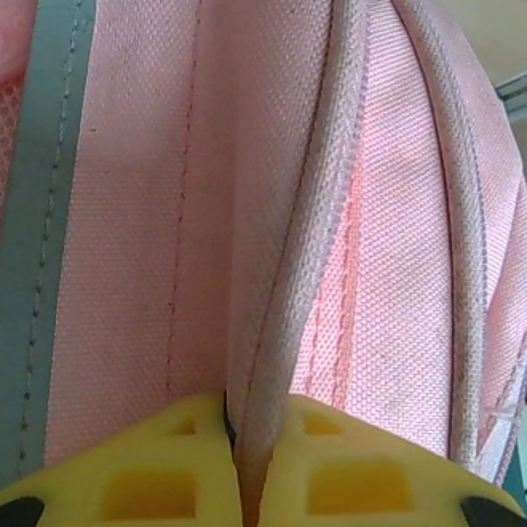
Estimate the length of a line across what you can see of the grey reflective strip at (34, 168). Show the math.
True size ~ 1.0 cm
Edge pixels: (12, 165), (72, 173)
Apparent size = sqrt((72 - 12)**2 + (173 - 165)**2) = 61 px
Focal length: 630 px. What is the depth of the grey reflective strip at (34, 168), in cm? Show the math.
Depth = focal length * true size / apparent size = 630 * 1.0 / 61 = 10.3 cm
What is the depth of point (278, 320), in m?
0.083
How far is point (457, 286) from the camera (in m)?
0.118
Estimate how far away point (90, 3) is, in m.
0.118
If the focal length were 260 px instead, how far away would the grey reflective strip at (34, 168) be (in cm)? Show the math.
Depth = focal length * true size / apparent size = 260 * 1.0 / 61 = 4.3 cm
